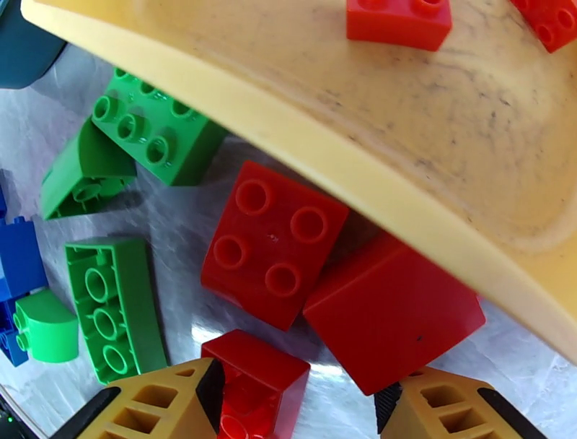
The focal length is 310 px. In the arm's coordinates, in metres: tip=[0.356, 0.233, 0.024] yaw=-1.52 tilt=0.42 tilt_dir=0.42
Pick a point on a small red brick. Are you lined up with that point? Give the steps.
Small red brick: pixel (252, 375)
Spot straight below the gripper: (304, 367)
Offset right in the picture ~ -0.015 m
Offset up in the picture ~ 0.002 m
Picture right, in the arm's axes = (cos(yaw), sin(yaw)) = (cos(-1.52), sin(-1.52)) = (0.051, -0.999)
Picture up, in the arm's axes = (-sin(yaw), cos(yaw)) = (0.999, 0.051)
Move = offset right * picture right + offset up * picture up = -0.015 * (0.051, -0.999) + 0.002 * (0.999, 0.051) = (0.001, 0.015) m
Goal = tip + move = (0.356, 0.233) + (0.001, 0.015) = (0.357, 0.248) m
Length of the move = sqrt(0.001**2 + 0.015**2) = 0.015 m
Lined up (within 0.02 m)? 0.015 < 0.02, so yes
